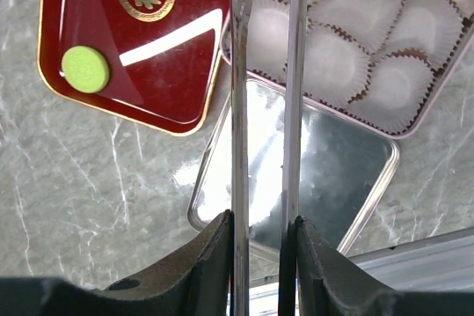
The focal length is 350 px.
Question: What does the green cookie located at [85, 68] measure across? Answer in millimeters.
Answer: 47

